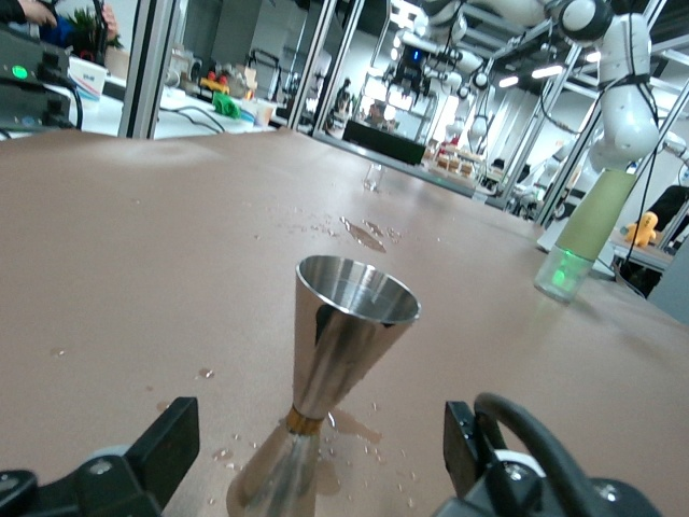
Operator: How far is the spot at pixel (x=92, y=263) from where the picture was taken? (in centimeters) Digits only.
Robot: 32.5
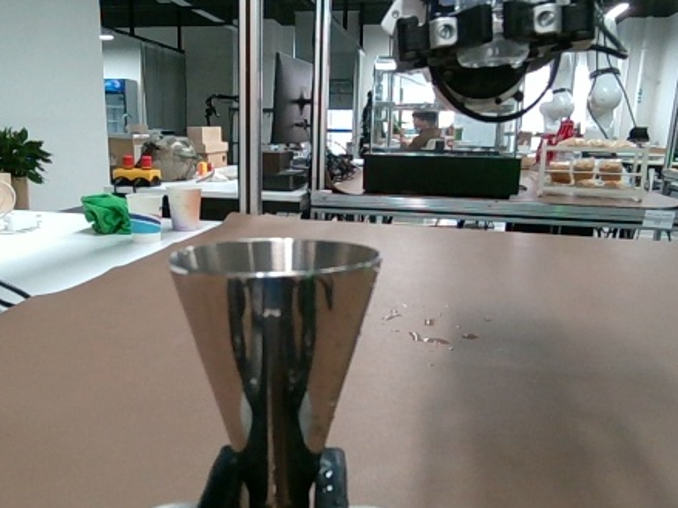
Operator: How far is the spot at pixel (x=562, y=493) from where the picture was taken? (in centimeters) Digits only.
Robot: 34.4
